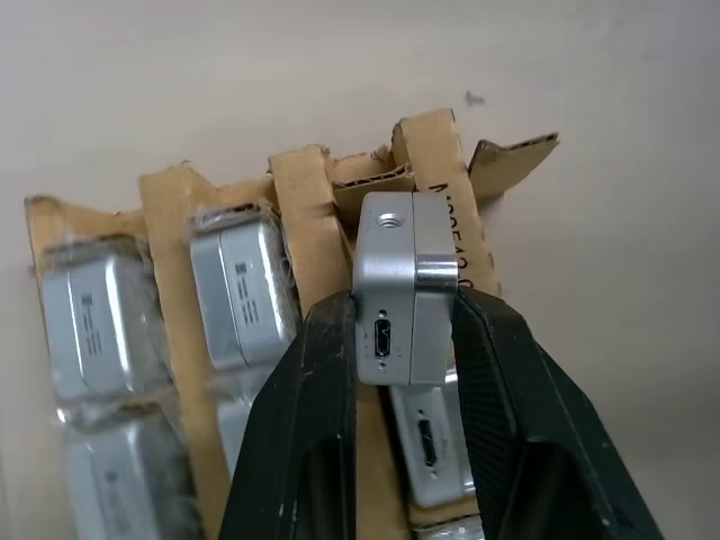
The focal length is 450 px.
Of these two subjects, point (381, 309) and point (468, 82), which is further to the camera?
point (468, 82)

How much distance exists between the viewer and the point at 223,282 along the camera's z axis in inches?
4.75

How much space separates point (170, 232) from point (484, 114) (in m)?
0.122

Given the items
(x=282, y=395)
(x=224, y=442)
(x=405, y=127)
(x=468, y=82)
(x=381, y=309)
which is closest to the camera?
(x=282, y=395)

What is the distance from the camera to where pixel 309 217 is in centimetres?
13.3

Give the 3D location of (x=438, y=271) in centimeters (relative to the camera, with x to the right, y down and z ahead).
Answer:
(1.6, 0.0, 9.1)

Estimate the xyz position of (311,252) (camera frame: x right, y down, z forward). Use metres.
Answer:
(-0.015, -0.006, 0.132)

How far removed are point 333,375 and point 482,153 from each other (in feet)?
0.299

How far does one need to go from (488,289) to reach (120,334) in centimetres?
10.4

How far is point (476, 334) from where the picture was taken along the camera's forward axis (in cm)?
7.9

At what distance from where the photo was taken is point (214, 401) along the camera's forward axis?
4.90 inches

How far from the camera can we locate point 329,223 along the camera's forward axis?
0.437ft

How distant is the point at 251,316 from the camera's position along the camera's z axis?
0.393 feet

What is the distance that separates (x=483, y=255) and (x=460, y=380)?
0.051 meters

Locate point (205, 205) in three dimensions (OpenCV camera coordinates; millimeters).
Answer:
(-47, -20, 136)

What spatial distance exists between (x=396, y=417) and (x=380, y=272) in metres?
0.047

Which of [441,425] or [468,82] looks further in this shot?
[468,82]

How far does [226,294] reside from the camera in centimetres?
12.0

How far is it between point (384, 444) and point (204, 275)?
0.222ft

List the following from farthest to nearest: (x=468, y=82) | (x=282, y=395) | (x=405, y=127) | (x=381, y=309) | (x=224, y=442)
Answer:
(x=468, y=82) → (x=405, y=127) → (x=224, y=442) → (x=381, y=309) → (x=282, y=395)

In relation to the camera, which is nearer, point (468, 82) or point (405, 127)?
point (405, 127)

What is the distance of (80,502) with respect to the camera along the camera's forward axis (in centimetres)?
11.4

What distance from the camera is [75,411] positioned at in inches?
4.59
